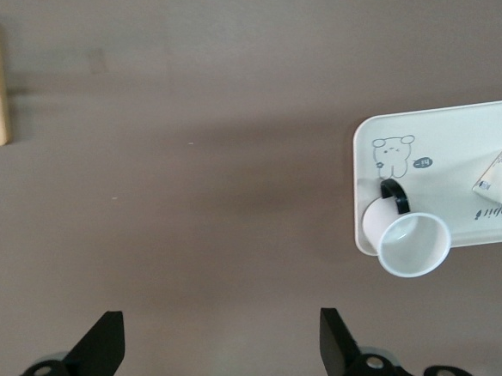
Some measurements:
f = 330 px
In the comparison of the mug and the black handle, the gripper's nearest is the black handle.
